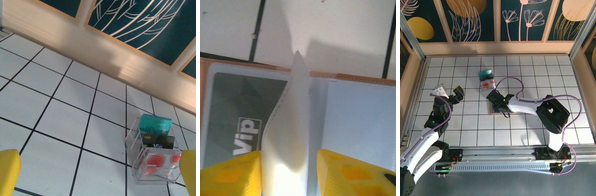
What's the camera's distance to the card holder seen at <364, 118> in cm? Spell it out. Eleven centimetres.
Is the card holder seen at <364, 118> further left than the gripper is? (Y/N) N.
